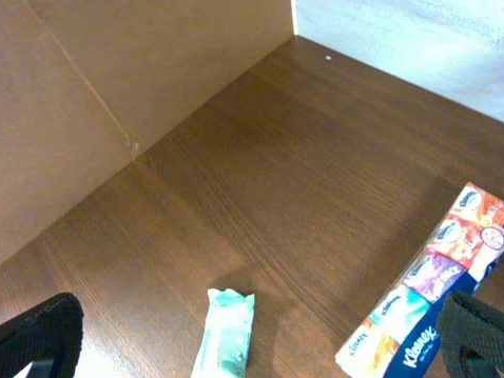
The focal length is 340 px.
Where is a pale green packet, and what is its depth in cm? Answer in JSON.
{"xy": [220, 363], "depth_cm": 36.6}
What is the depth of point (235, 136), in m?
0.61
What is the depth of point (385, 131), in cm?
55.9
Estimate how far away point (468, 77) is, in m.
0.53
